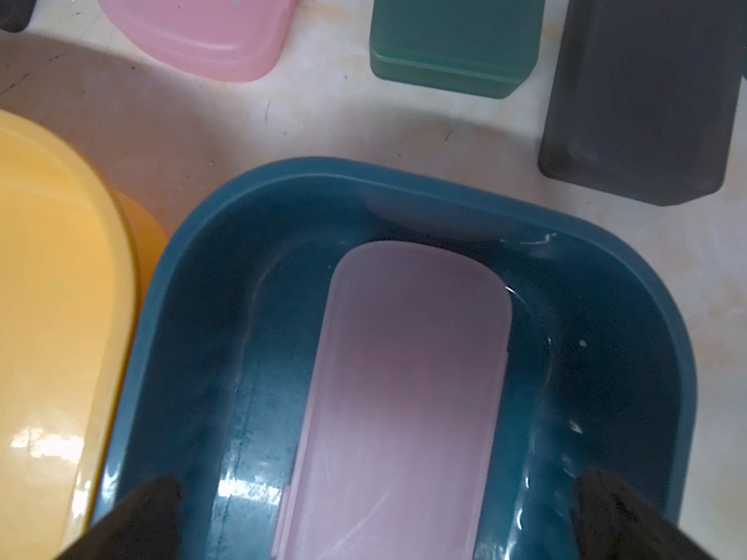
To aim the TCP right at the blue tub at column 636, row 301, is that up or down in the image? Up
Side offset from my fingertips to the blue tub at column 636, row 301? Right: 0.082 m
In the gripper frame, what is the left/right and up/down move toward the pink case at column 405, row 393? Right: 0.009 m, down: 0.031 m
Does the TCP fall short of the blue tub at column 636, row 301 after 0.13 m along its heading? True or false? False
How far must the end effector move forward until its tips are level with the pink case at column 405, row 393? 0.071 m
